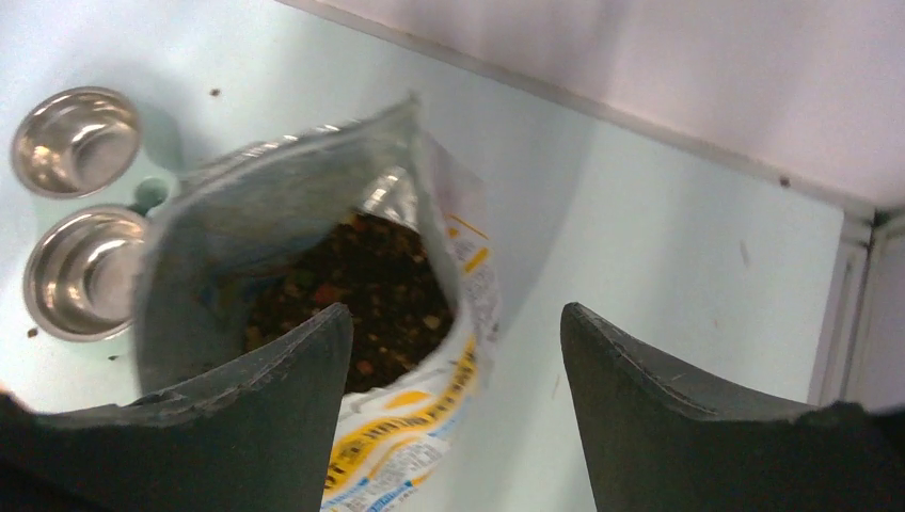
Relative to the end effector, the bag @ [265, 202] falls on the left.
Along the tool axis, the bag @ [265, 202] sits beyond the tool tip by 9.2 centimeters.
